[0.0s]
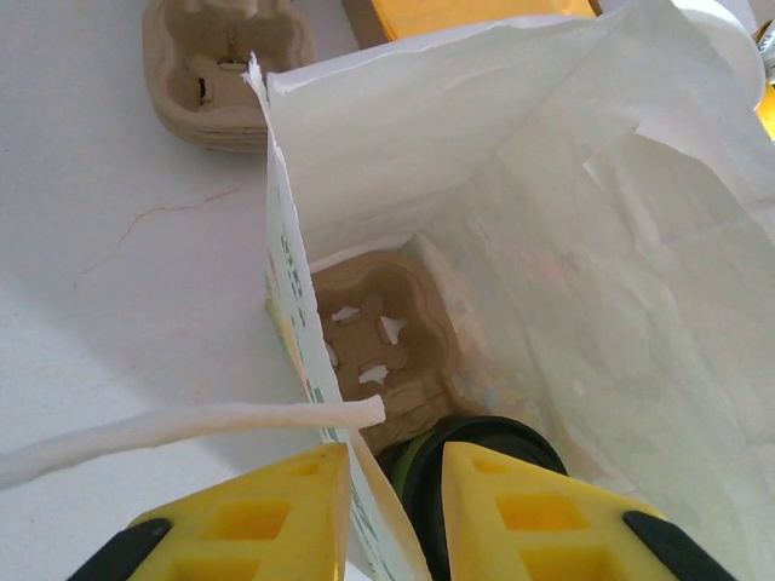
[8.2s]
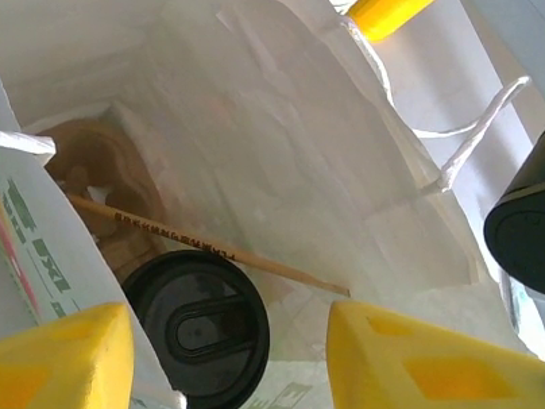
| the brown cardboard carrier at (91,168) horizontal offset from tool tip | Left by 10 cm |
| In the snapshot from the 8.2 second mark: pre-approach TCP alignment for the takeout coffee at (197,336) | Left by 1 cm; down by 14 cm |
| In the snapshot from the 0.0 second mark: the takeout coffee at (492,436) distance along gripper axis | 11 cm |
